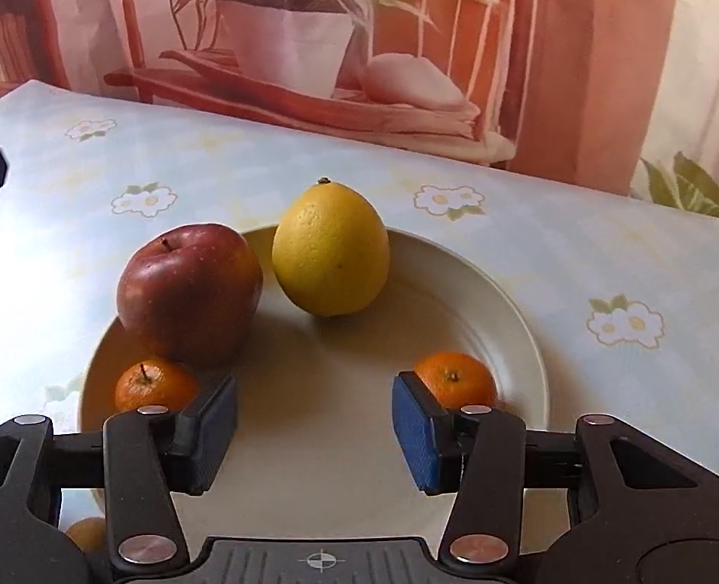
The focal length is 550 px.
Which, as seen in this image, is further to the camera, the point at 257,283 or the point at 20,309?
the point at 20,309

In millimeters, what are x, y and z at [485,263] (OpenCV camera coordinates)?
(71, -15, 310)

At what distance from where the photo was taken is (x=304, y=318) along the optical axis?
27.7 cm

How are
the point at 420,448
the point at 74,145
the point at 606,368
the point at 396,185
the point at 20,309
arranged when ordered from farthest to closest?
1. the point at 74,145
2. the point at 396,185
3. the point at 20,309
4. the point at 606,368
5. the point at 420,448

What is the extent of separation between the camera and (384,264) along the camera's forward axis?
261 mm

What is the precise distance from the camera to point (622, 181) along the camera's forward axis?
17.89 inches

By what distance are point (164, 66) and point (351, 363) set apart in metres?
0.452

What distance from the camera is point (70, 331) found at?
276 mm

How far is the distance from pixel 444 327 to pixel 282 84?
33.5cm

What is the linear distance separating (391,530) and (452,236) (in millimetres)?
181

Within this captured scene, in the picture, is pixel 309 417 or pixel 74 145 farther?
pixel 74 145

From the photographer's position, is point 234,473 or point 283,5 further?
point 283,5

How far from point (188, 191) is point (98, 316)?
0.381 feet

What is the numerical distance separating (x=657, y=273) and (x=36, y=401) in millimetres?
348

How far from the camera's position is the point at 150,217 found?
0.342m

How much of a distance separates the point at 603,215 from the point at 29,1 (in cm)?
65.8

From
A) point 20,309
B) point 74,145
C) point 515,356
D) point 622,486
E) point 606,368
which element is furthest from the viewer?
point 74,145

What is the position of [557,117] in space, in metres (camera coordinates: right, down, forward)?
(0.168, -0.143, 0.437)

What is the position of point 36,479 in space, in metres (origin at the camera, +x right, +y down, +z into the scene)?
(-0.045, 0.028, 0.068)

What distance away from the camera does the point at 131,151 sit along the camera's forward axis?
40.0 cm

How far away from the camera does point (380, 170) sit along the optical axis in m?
0.379

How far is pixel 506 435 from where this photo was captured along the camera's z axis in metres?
0.092

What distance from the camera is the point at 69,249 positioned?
32.2cm
